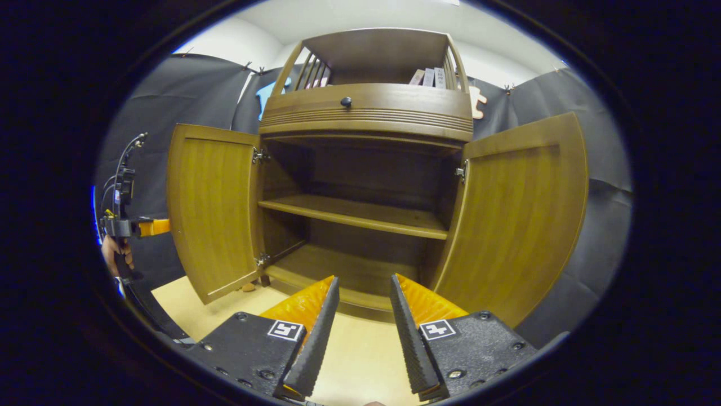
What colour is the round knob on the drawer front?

Black

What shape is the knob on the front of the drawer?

Small and round

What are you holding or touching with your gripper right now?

The gripper is open and isn't holding anything.

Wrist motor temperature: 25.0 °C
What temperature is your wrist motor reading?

25.0 °C

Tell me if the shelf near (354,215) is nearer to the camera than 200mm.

No

